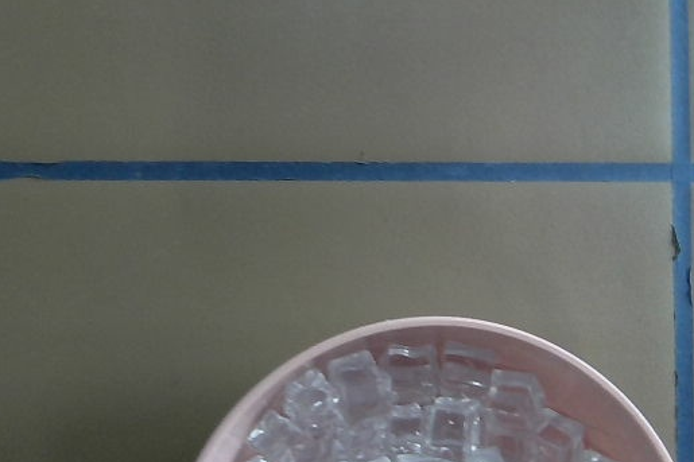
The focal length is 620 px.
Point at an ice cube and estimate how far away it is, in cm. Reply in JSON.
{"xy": [411, 365], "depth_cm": 28.0}
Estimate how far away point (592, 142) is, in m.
0.339
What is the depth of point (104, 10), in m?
0.329
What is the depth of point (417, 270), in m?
0.334
